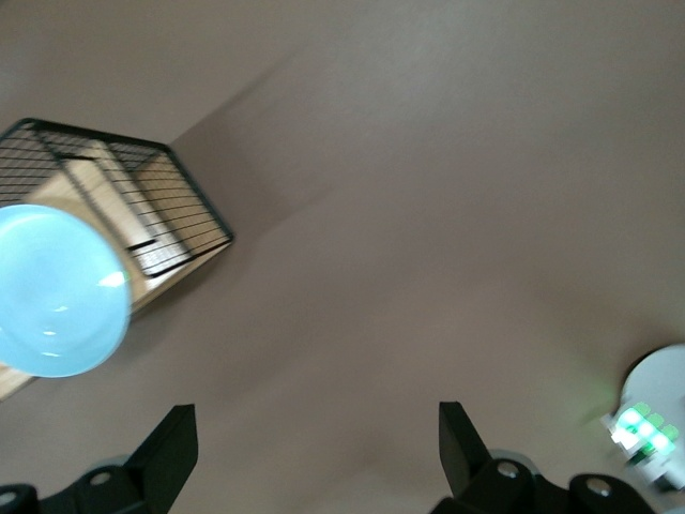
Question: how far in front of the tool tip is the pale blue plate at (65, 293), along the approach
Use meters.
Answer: 0.268m

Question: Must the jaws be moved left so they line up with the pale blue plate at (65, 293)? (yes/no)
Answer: Yes

